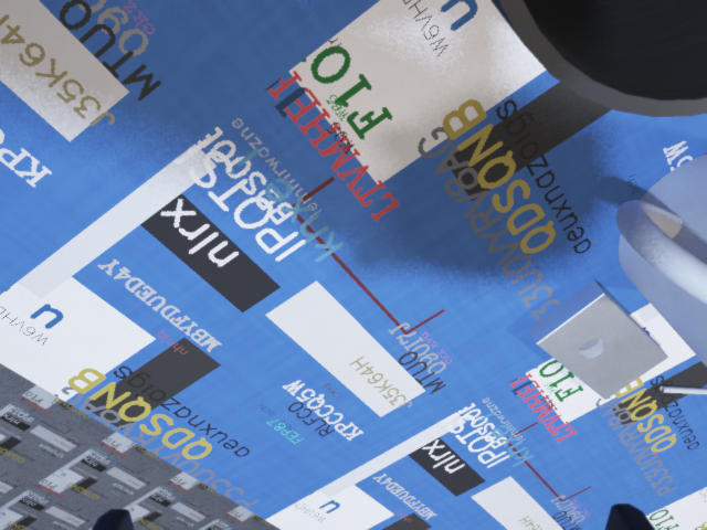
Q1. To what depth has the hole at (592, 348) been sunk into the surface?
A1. approx. 0.6 centimeters

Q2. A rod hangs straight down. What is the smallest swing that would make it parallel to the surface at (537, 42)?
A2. approx. 90°

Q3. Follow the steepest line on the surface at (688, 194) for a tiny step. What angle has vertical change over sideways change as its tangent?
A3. approx. 90°

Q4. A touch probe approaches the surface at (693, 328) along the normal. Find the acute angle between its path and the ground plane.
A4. approx. 0°

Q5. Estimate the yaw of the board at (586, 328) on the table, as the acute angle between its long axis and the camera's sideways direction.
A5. approx. 45°

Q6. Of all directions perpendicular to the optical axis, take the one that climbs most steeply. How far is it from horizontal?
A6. approx. 37°

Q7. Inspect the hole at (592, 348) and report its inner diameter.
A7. approx. 1.3 centimeters

